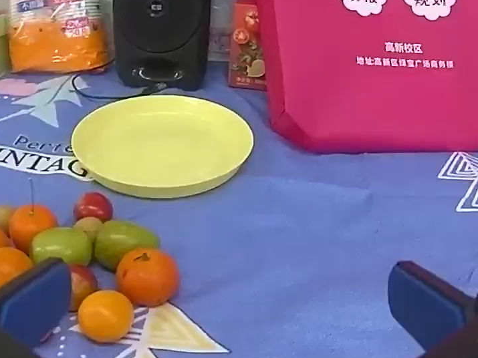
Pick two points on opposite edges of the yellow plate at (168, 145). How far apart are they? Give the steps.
Real size ≈ 16.9 cm
Edge pixels: (71, 146), (252, 146)
Size in the image = 252 - 71 = 181 px
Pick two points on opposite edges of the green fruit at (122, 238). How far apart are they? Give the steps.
Real size ≈ 3.8 cm
Edge pixels: (94, 253), (145, 228)
Size in the image = √((145 - 94)² + (253 - 228)²) = 57 px
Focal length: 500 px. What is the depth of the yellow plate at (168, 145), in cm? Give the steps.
Depth = focal length × real size / size in the image = 500 × 16.9 / 181 = 46.7 cm
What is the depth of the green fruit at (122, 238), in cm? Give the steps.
Depth = focal length × real size / size in the image = 500 × 3.8 / 57 = 33.3 cm
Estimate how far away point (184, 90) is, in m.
0.608
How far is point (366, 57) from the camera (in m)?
0.498
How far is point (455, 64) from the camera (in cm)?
50.7
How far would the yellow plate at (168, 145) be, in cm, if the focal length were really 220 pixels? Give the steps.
Depth = focal length × real size / size in the image = 220 × 16.9 / 181 = 20.5 cm
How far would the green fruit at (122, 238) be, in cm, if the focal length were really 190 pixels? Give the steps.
Depth = focal length × real size / size in the image = 190 × 3.8 / 57 = 12.7 cm
